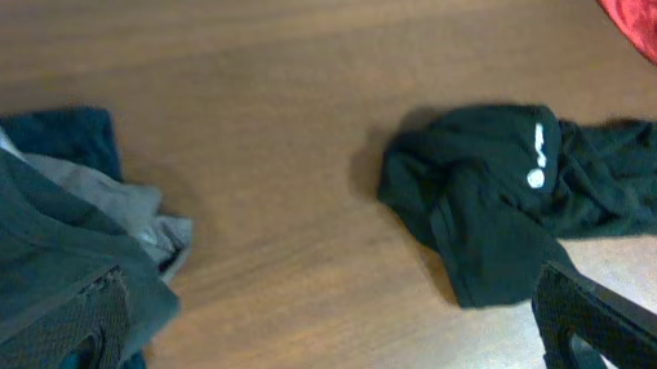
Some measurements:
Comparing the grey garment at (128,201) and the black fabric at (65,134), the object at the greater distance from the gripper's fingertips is the black fabric.
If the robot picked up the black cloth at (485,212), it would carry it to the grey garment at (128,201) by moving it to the left in the frame.
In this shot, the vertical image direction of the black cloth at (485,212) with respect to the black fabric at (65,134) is down.
